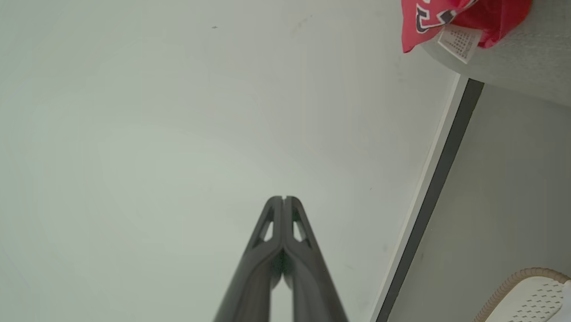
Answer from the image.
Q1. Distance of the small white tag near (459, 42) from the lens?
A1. around 19.3 centimetres

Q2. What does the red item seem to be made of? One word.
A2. Fabric

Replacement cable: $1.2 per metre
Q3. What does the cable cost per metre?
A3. The cable costs $1.2 per metre.

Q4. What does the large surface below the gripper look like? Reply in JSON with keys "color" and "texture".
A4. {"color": "white", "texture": "smooth"}

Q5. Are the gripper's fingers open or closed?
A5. Closed at the tips

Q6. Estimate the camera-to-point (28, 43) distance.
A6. around 53.8 centimetres

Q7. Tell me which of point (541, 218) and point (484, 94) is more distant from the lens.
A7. point (484, 94)

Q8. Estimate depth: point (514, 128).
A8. around 54.2 centimetres

